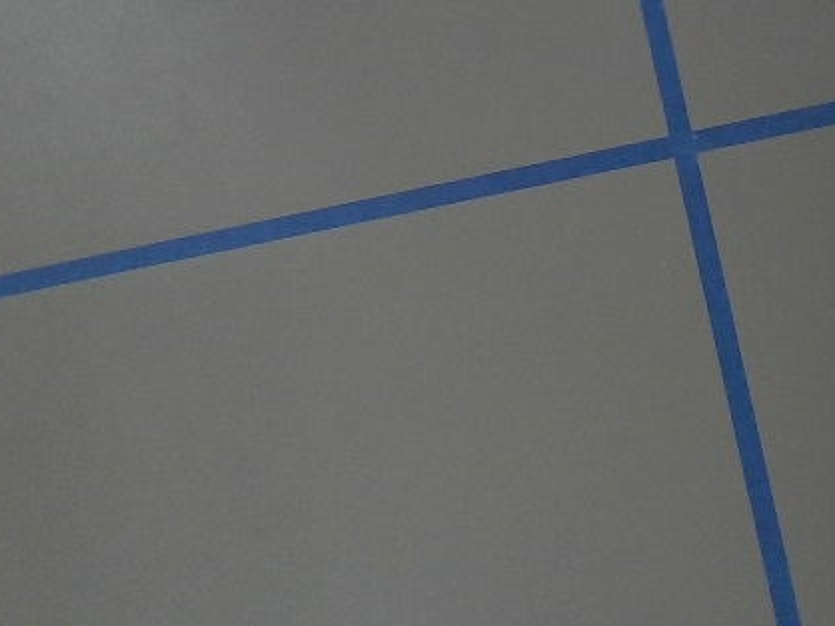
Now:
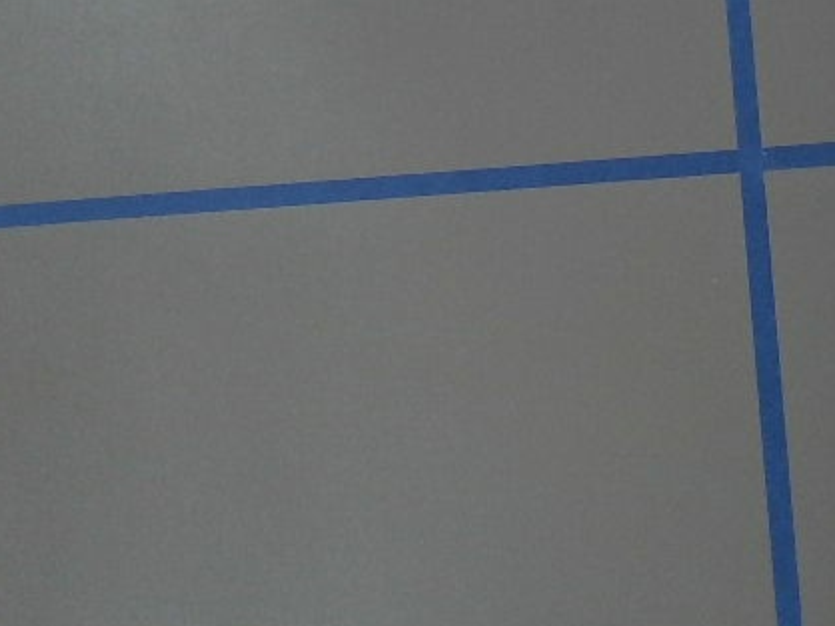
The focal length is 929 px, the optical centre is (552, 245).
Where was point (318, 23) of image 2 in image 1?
[252, 67]
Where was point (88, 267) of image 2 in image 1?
[60, 332]
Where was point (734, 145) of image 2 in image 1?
[664, 132]
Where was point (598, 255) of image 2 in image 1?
[549, 254]
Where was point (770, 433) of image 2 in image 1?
[736, 403]
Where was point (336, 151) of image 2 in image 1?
[285, 188]
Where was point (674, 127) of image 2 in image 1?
[605, 122]
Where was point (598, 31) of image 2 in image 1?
[521, 39]
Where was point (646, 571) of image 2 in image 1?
[634, 552]
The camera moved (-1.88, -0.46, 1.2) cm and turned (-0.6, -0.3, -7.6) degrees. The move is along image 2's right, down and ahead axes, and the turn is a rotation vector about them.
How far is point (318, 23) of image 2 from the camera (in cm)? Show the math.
In image 1: (252, 67)
Lens distortion: small
With the camera's turn undone = (252, 67) rotated by (0.6, 0.3, 7.6) degrees = (283, 19)
Disparity in x = 283 - 318 = -35 px
Pixels from centre = 283 - 552 = -269 px
Depth = (focal length * move right - pixels from centre * move ahead) / disparity = (929 * (-1.88) - (-269) * 1.2) / (-35) = (-1746.52 - (-322.8)) / (-35) = -1423.72 / (-35) = 40.7 cm
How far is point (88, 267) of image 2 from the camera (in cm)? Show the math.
In image 1: (60, 332)
Lens distortion: small
With the camera's turn undone = (60, 332) rotated by (0.6, 0.3, 7.6) degrees = (60, 257)
Disparity in x = 60 - 88 = -28 px
Pixels from centre = 60 - 552 = -492 px
Depth = (focal length * move right - pixels from centre * move ahead) / disparity = (929 * (-1.88) - (-492) * 1.2) / (-28) = (-1746.52 - (-590.4)) / (-28) = -1156.12 / (-28) = 41.3 cm
